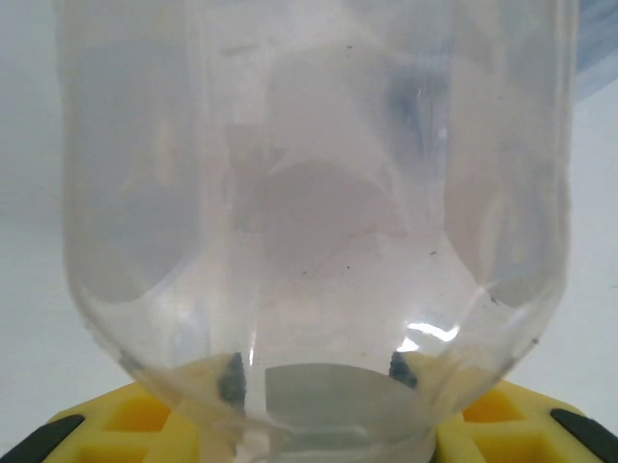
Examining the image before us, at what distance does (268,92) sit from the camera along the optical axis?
188 millimetres

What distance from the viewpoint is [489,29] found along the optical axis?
0.19 m

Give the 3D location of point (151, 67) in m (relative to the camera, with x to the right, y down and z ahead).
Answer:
(-0.080, -0.083, 0.191)

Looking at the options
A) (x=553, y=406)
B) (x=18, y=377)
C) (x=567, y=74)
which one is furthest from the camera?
(x=567, y=74)

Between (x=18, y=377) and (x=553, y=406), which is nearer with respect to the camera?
(x=553, y=406)

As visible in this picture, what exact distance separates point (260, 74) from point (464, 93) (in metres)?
0.10

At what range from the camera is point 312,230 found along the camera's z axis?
0.604 feet

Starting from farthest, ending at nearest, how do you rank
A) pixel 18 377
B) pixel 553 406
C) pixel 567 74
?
pixel 567 74 > pixel 18 377 > pixel 553 406

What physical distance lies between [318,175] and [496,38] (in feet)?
0.38

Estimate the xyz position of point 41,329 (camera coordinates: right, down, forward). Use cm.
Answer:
(-12.3, 4.5, 17.2)

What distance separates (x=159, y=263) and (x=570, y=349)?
19.9cm

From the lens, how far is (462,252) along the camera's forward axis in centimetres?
18.5

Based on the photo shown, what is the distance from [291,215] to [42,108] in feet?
0.44

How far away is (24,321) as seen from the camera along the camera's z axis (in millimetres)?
172

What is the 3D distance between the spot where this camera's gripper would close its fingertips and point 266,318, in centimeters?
8.7

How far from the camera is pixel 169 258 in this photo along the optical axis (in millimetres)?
183

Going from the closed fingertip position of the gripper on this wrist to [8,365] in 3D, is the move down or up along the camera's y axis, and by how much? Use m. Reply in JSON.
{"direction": "down", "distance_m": 0.026}

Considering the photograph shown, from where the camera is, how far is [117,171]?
185 millimetres

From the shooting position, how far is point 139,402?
0.231ft

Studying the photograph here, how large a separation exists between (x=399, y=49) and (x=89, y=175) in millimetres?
166

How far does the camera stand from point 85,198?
0.18 metres

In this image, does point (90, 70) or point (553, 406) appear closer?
point (553, 406)

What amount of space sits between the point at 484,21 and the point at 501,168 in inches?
3.03

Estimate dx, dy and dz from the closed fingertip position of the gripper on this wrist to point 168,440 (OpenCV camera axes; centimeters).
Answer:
(-2.3, -0.4, -3.8)

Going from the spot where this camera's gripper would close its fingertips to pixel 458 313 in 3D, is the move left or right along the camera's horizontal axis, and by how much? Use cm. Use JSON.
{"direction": "right", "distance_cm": 7.0}

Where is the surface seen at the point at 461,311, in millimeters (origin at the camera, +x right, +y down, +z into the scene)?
(73, 39, 183)

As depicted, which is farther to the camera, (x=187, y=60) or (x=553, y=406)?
(x=187, y=60)
